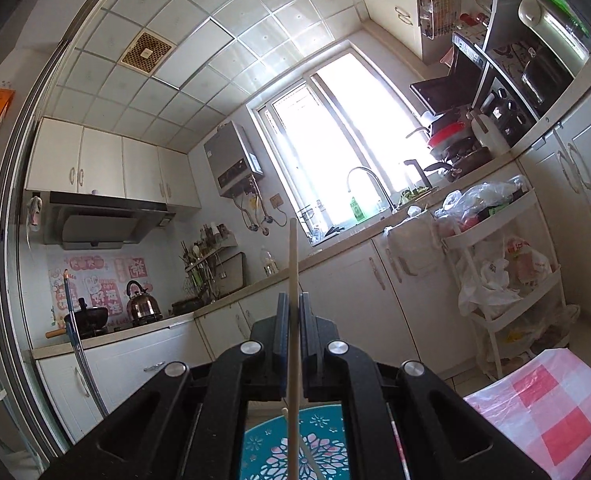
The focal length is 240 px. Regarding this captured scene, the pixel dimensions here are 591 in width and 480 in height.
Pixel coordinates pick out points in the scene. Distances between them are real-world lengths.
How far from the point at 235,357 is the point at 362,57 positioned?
2.186 metres

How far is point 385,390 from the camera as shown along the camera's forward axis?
0.062 m

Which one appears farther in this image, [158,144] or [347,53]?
[158,144]

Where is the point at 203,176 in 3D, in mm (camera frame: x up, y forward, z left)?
(584, 2047, 836)

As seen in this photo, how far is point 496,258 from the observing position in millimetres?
533

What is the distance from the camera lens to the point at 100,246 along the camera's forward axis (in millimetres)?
1401

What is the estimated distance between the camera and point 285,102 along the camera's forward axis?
187.6 cm

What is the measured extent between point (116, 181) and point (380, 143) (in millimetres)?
1876

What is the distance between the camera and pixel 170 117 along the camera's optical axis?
164.6 centimetres

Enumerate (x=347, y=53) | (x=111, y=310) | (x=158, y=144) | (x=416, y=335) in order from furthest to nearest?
(x=158, y=144)
(x=347, y=53)
(x=111, y=310)
(x=416, y=335)

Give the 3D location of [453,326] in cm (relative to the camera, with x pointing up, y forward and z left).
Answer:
(-33.9, 76.1, -62.2)

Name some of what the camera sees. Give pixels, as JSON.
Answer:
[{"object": "chopstick", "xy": [294, 277]}]

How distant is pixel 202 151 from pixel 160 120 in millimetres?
546

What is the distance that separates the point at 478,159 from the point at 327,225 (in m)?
1.091

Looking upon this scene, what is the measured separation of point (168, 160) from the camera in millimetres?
1904

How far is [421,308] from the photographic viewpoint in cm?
83.1

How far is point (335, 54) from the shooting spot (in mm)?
1625

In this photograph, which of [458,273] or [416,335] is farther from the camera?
[416,335]
